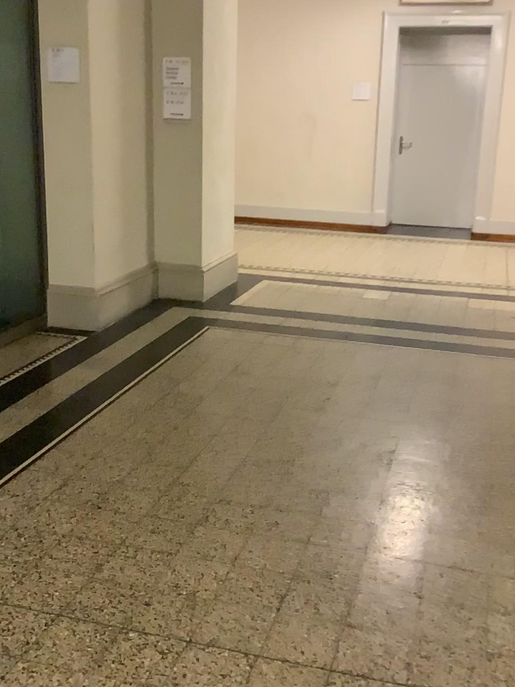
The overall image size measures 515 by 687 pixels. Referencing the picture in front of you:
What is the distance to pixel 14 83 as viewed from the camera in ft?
15.6

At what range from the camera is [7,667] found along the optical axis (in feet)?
7.25

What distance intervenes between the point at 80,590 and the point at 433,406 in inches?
83.7

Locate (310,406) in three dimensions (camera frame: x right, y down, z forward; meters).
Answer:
(0.26, 0.31, 4.04)

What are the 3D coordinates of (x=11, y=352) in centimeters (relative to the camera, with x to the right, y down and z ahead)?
(-140, 5, 471)

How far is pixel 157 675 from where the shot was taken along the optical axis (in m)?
2.20

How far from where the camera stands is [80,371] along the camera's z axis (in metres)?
4.43

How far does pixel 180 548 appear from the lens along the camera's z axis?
2.79 metres

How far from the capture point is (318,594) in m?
2.56

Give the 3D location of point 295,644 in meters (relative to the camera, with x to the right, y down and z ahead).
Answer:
(0.11, 0.83, 2.33)

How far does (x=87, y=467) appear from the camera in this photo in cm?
336

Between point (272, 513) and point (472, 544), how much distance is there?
713 mm

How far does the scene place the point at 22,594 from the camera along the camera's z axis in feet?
8.25

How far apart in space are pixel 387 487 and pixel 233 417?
3.02 feet

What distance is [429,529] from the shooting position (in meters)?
2.94
